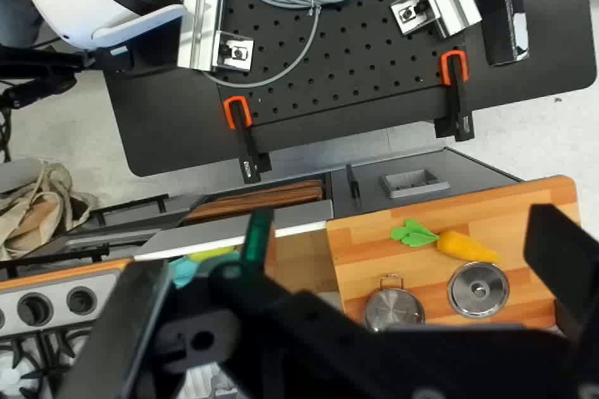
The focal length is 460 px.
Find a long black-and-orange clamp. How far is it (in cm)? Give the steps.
Location: (452, 126)
Edge pixels: (447, 51), (455, 140)
Size in pixels = sqrt((455 - 447)^2 + (140 - 51)^2) = 89 px
Real size: about 10.4 cm
Distance from the camera = focal length * real size / size in pixels = 460 * 10.4 / 89 = 53.8 cm
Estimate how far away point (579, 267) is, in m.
0.129
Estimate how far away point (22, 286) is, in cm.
76.6
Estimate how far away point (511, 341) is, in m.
0.092
